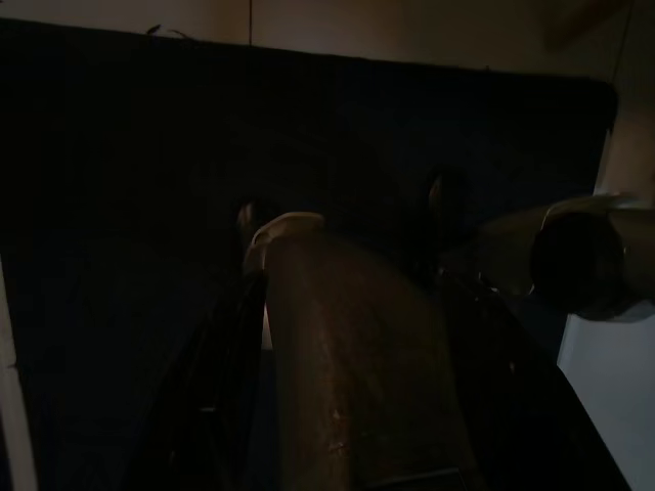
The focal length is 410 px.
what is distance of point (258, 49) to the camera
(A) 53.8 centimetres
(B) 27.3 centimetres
(A)
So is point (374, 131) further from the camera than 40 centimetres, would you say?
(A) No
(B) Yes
(B)
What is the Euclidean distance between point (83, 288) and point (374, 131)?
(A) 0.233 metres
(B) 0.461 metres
(B)
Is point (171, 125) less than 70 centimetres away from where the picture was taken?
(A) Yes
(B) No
(A)
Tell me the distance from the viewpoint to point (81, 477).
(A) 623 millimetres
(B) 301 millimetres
(A)
